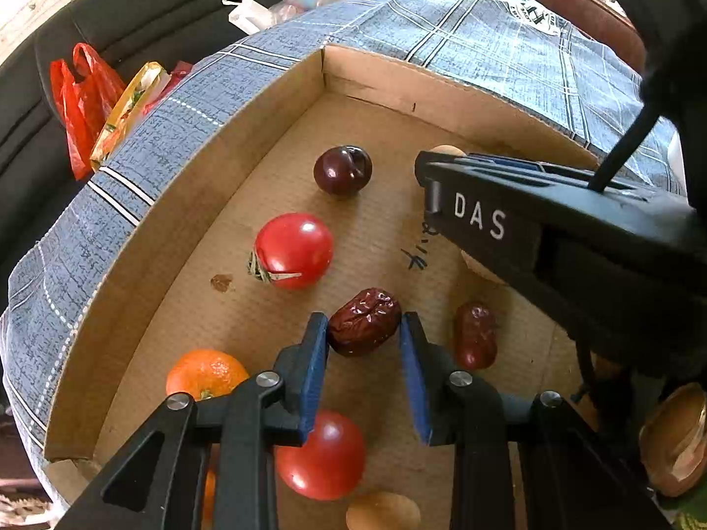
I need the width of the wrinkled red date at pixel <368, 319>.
0.021 metres
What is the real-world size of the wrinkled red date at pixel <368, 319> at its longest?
0.032 metres
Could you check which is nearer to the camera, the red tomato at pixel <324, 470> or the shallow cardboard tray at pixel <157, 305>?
the red tomato
